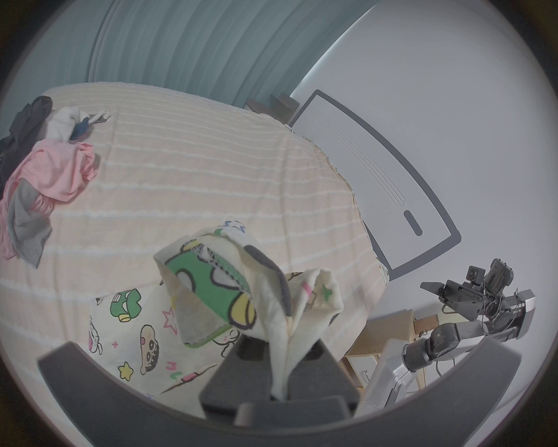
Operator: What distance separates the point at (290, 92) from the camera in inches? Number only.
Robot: 48.0
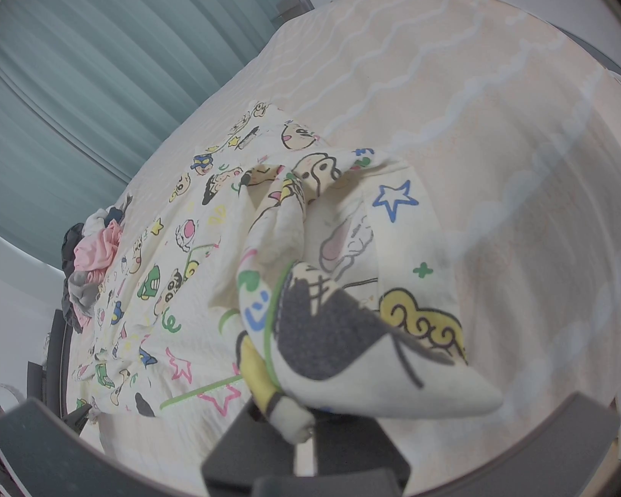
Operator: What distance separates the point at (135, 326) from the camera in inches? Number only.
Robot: 7.0
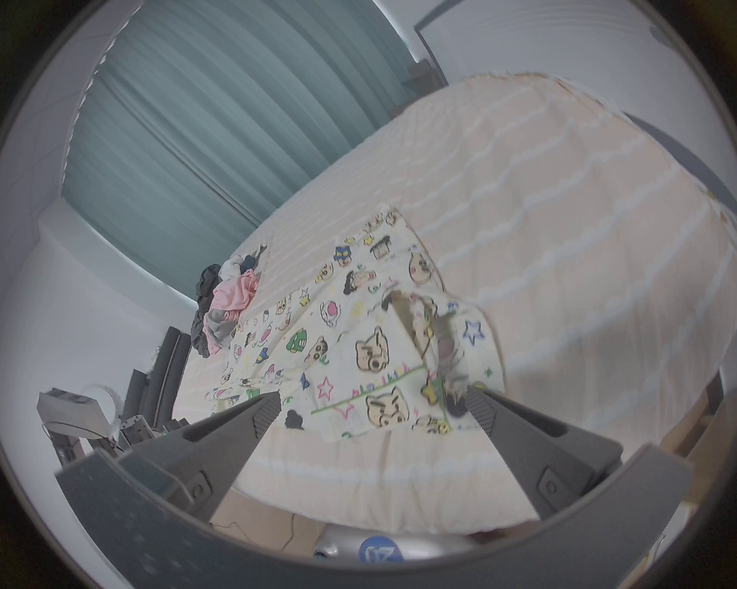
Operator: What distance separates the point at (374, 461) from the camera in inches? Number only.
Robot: 6.8
